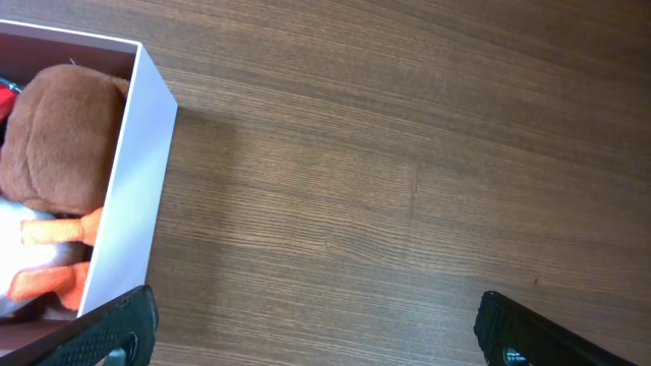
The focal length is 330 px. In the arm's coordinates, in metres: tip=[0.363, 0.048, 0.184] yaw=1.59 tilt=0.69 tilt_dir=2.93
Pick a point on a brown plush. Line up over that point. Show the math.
Brown plush: at (57, 154)
Where the gripper would land: (280, 276)
Offset right in the image ≈ -0.143 m
Offset up in the image ≈ 0.075 m
Image right, in the arm's axes = (cos(yaw), sin(yaw)) = (cos(1.59), sin(1.59)) = (-0.019, 1.000)
Image up, in the arm's axes = (-sin(yaw), cos(yaw)) = (-1.000, -0.019)
Move = offset right · image right + offset up · image up = -0.143 · (-0.019, 1.000) + 0.075 · (-1.000, -0.019) = (-0.072, -0.144) m
Target = tip + move = (0.363, 0.048) + (-0.072, -0.144) = (0.291, -0.096) m
Length of the move = √((-0.072)² + (-0.144)²) = 0.161 m
Lined up before moving (within 0.02 m)? 0.161 ≥ 0.02, so no
